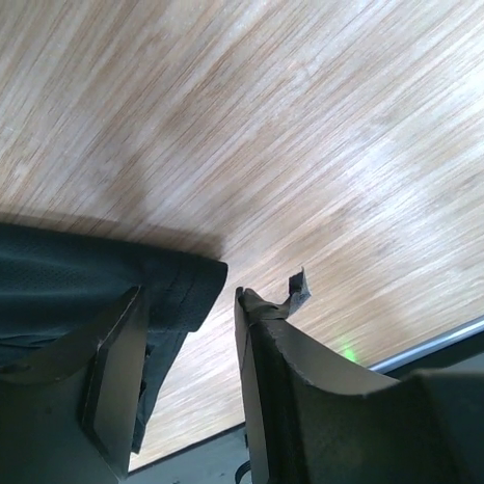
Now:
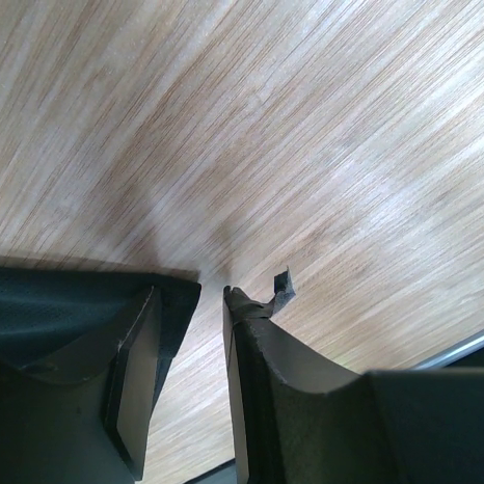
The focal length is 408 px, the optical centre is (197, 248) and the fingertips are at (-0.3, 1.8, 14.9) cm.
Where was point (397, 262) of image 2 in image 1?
[417, 241]
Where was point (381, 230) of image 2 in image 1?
[407, 209]
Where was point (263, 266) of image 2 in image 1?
[289, 239]
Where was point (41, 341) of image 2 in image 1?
[66, 303]
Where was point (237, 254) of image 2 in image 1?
[266, 226]
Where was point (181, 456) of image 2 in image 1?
[187, 421]
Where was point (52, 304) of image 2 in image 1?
[78, 269]
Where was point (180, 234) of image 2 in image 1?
[213, 203]
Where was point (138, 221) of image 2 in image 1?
[174, 189]
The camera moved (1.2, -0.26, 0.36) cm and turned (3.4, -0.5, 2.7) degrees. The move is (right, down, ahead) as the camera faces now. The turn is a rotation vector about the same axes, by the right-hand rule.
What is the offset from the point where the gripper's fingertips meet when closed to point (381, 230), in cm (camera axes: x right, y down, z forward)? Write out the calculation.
In image 1: (407, 209)
Lens distortion: small
Without the rotation = (407, 209) rotated by (-3.4, 0.5, -2.7) degrees = (409, 223)
Disparity in x = 409 - 381 = 28 px
Pixels from centre = 409 - 197 = 212 px
Depth = (focal length × move right - pixels from centre × move ahead) / disparity = (408 × 1.2 - 212 × 0.36) / 28 = (489.6 - 76.32) / 28 = 413.28 / 28 = 14.8 cm
Right of the camera = (x - centre x) × depth / focal length = (381 - 197) × 14.8 / 408 = 6.7 cm
Down from the camera = (y - centre y) × depth / focal length = (230 - 248) × 14.8 / 408 = -0.7 cm
Offset = (right, down, depth) - fingertips = (6.7, -0.7, 14.8) - (-0.3, 1.8, 14.9) = (7.0, -2.5, -0.1) cm
Between the fingers? no
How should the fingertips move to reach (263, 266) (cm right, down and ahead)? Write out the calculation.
In image 1: (289, 239)
Lens distortion: small
Without the rotation = (289, 239) rotated by (-3.4, 0.5, -2.7) degrees = (293, 259)
Disparity in x = 293 - 263 = 30 px
Pixels from centre = 293 - 197 = 96 px
Depth = (focal length × move right - pixels from centre × move ahead) / disparity = (408 × 1.2 - 96 × 0.36) / 30 = (489.6 - 34.56) / 30 = 455.04 / 30 = 15.2 cm
Right of the camera = (x - centre x) × depth / focal length = (263 - 197) × 15.2 / 408 = 2.5 cm
Down from the camera = (y - centre y) × depth / focal length = (266 - 248) × 15.2 / 408 = 0.7 cm
Offset = (right, down, depth) - fingertips = (2.5, 0.7, 15.2) - (-0.3, 1.8, 14.9) = (2.8, -1.1, 0.3) cm
Between the fingers? maybe
